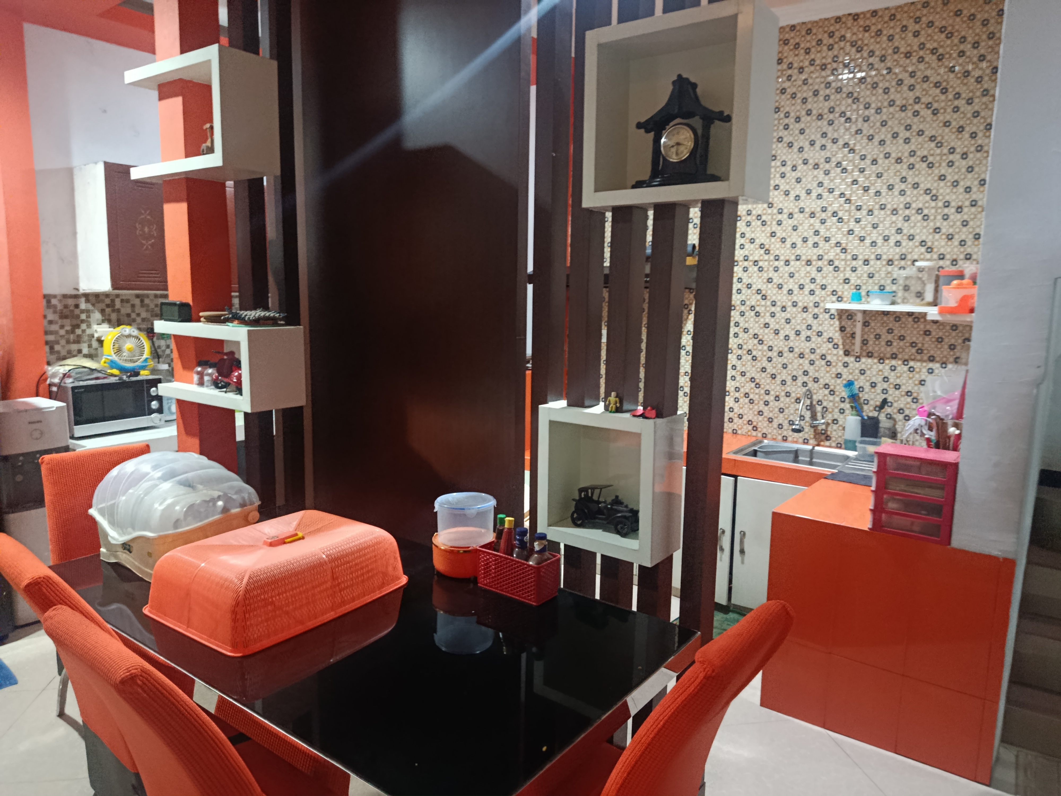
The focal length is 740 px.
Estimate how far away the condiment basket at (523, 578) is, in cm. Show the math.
Endpoints: (477, 572), (559, 581)
Real span ≈ 24.7 cm
Span in the image = √((559 - 477)² + (581 - 572)²) = 82 px
Depth = focal length × real span / span in the image = 740 × 24.7 / 82 = 222.9 cm
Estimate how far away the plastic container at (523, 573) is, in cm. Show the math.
Endpoints: (478, 570), (559, 579)
Real span ≈ 24.6 cm
Span in the image = √((559 - 478)² + (579 - 570)²) = 81 px
Depth = focal length × real span / span in the image = 740 × 24.6 / 81 = 224.7 cm
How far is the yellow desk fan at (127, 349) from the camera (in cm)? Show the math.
Endpoints: (101, 362), (153, 362)
Real span ≈ 30.3 cm
Span in the image = 153 - 101 = 52 px
Depth = focal length × real span / span in the image = 740 × 30.3 / 52 = 431.2 cm
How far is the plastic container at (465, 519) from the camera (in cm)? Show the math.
Endpoints: (434, 505), (495, 505)
Real span ≈ 18.9 cm
Span in the image = 495 - 434 = 61 px
Depth = focal length × real span / span in the image = 740 × 18.9 / 61 = 229.3 cm
